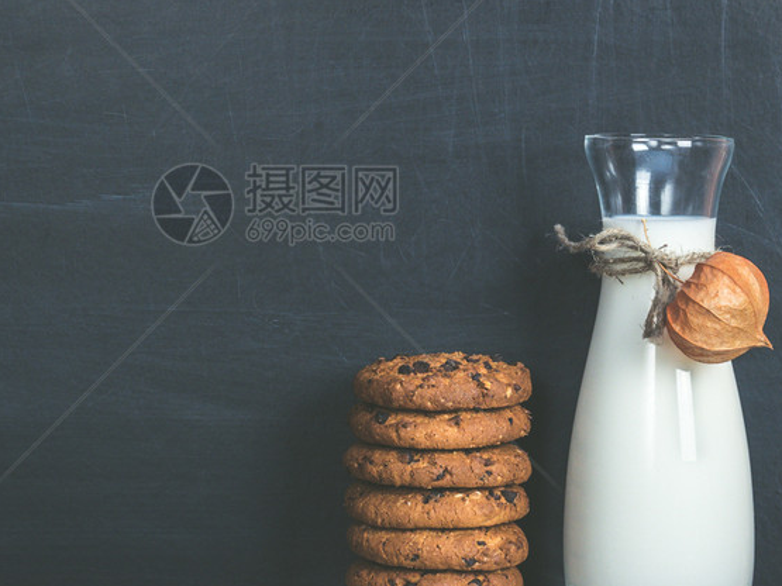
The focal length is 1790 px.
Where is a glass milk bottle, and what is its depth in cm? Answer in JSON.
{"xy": [655, 431], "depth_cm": 64.4}
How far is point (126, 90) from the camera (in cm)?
71.6
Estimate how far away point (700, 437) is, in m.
0.644
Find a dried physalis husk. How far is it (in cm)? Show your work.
Position in the image: (719, 310)
Endpoints: (691, 358), (748, 262)
Size in the image = √((748 − 691)² + (358 − 262)²) = 112 px
Real size ≈ 3.9 cm
Depth = focal length × real size ÷ size in the image = 1790 × 3.9 ÷ 112 = 62.3 cm
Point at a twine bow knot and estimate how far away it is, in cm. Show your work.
Position in the image: (634, 262)
Endpoints: (555, 224), (678, 289)
Size in the image = √((678 − 555)² + (289 − 224)²) = 139 px
Real size ≈ 5.0 cm
Depth = focal length × real size ÷ size in the image = 1790 × 5.0 ÷ 139 = 64.4 cm
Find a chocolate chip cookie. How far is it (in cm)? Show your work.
Position in the image: (438, 466)
Endpoints: (344, 464), (531, 468)
Size in the image = √((531 − 344)² + (468 − 464)²) = 187 px
Real size ≈ 6.7 cm
Depth = focal length × real size ÷ size in the image = 1790 × 6.7 ÷ 187 = 64.1 cm
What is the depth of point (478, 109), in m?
0.712
